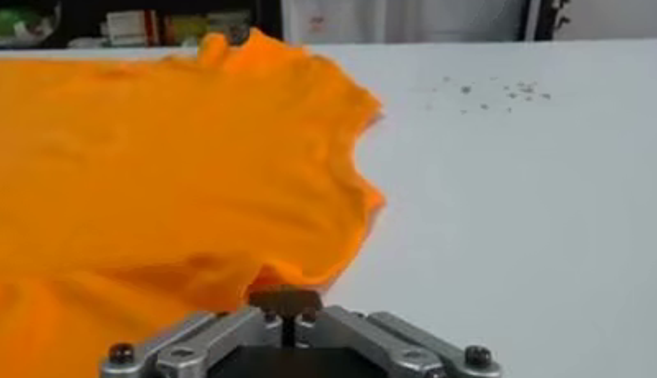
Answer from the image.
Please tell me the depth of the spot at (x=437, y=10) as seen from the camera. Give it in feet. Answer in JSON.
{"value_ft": 6.2}
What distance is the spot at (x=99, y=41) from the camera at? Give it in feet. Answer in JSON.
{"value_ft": 6.0}
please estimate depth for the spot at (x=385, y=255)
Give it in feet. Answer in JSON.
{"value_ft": 1.1}
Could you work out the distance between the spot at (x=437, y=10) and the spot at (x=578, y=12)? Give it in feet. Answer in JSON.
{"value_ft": 1.6}
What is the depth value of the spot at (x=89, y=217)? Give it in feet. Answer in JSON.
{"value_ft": 1.2}
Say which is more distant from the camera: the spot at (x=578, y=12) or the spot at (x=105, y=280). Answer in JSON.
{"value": "spot at (x=578, y=12)"}
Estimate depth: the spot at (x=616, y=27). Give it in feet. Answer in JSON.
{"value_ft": 6.4}
